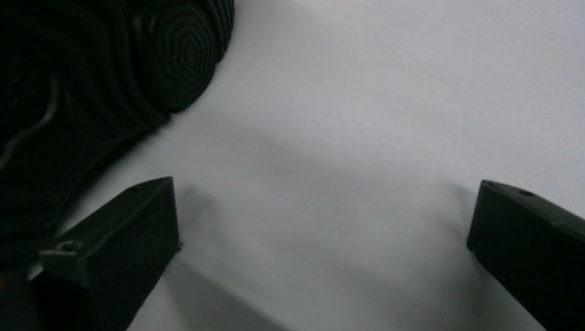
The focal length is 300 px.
What's the front-to-back distance from the surface at (x=50, y=19) to the surface at (x=94, y=135), relative to the camera?
=> 2.4 centimeters
Could you check if the surface at (x=304, y=210) is closer to the camera than 6 centimeters? True or false?
=> False
Distance from camera to the surface at (x=483, y=144) minus distance to the surface at (x=465, y=316): what is it?
=> 2.5 centimeters
How much distance separates the camera from the surface at (x=197, y=21)?
=> 11.5 centimeters
Find the distance between the surface at (x=352, y=173) and the camera.
=> 11.5 centimeters
Length of the straight line joining the surface at (x=50, y=19) and the surface at (x=197, y=21)?
=> 5.2 centimeters
Distance, the surface at (x=465, y=316) to the surface at (x=94, y=135)?
=> 13.3 centimeters
